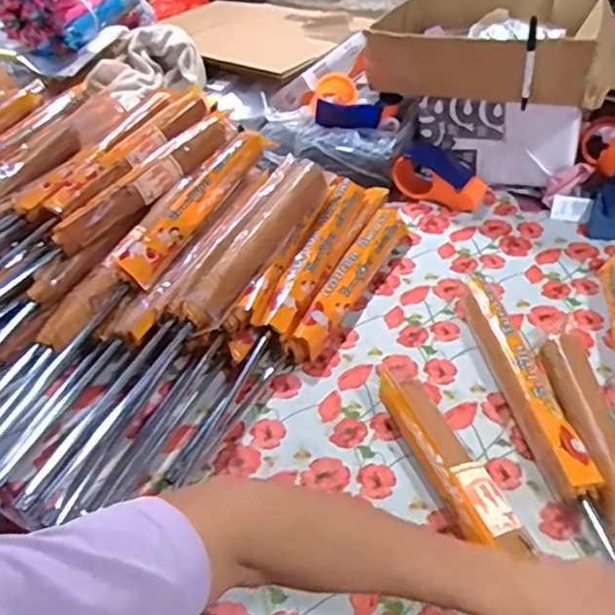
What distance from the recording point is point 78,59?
1241mm

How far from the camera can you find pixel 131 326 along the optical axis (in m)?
0.710

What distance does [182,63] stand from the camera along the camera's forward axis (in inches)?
50.47

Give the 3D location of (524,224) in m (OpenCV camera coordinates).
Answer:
(0.352, -0.135, 0.969)

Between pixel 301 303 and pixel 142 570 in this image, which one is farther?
pixel 301 303

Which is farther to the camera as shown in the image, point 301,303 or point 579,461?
point 301,303

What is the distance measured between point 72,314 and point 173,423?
0.597 feet

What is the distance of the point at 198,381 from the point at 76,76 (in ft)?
2.583

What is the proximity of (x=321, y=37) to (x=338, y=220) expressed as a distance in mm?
766

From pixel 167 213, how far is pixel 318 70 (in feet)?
1.721

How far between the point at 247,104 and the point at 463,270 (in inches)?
25.26

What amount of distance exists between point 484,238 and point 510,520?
19.93 inches

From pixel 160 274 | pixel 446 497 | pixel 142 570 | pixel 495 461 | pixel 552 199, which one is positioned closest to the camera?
pixel 142 570

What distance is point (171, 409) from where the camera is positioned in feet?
2.294

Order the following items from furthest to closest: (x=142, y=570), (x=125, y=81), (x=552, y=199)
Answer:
(x=125, y=81)
(x=552, y=199)
(x=142, y=570)

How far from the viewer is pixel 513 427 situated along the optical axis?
26.12 inches

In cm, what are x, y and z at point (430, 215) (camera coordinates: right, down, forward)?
(20.5, -15.3, 99.8)

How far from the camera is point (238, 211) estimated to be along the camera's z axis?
81.9cm

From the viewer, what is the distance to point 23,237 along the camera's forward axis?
0.786m

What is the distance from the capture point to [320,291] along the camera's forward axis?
78.5 centimetres

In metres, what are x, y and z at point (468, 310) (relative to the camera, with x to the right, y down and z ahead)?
(0.219, 0.004, 0.816)

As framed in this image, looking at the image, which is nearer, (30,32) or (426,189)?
(426,189)

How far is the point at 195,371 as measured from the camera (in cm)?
73.2
